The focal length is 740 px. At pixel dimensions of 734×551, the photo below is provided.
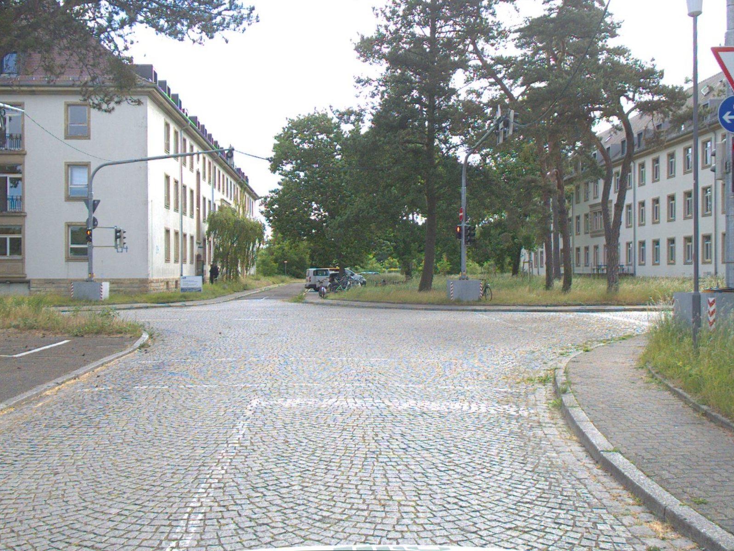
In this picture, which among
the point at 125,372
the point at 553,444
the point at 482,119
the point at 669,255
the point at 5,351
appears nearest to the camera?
the point at 553,444

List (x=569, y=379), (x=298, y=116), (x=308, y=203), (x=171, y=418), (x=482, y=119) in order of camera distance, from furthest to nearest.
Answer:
(x=298, y=116) → (x=308, y=203) → (x=482, y=119) → (x=569, y=379) → (x=171, y=418)

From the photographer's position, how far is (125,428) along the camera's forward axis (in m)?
7.48

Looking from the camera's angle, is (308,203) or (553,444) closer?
(553,444)

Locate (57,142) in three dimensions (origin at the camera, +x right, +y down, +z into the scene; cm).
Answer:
(-1857, -761, 4408)

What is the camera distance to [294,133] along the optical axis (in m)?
55.6

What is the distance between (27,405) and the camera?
9.40m

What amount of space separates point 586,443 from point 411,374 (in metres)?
4.39

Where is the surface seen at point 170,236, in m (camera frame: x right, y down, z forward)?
(-13.45, -2.54, 50.37)

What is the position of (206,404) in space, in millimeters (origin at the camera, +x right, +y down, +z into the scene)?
(-1887, 1448, 8684)

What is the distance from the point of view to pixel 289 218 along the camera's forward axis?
5653 cm

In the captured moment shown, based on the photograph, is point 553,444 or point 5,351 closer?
point 553,444

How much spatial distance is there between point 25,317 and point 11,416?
12022mm

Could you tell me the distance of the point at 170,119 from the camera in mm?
50523

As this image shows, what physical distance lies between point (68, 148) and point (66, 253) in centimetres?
601

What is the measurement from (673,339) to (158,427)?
27.3ft

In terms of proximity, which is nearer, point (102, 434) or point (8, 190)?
point (102, 434)

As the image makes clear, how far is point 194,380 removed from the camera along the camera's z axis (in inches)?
425

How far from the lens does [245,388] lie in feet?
32.3

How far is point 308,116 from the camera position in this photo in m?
55.6

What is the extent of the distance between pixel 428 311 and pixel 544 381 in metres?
17.2

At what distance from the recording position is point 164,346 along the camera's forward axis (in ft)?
51.9

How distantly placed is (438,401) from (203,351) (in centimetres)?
691
